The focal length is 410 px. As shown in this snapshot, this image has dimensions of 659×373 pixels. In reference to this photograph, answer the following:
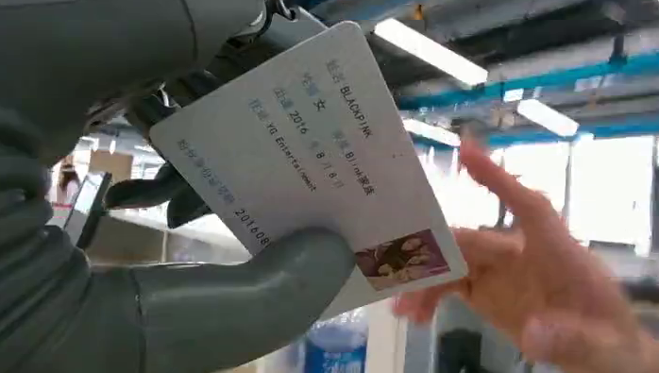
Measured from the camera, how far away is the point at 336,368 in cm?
35.7

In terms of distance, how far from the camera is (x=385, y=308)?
473 millimetres

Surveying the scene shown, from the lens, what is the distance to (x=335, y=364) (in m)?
0.36

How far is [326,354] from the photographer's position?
1.176 feet
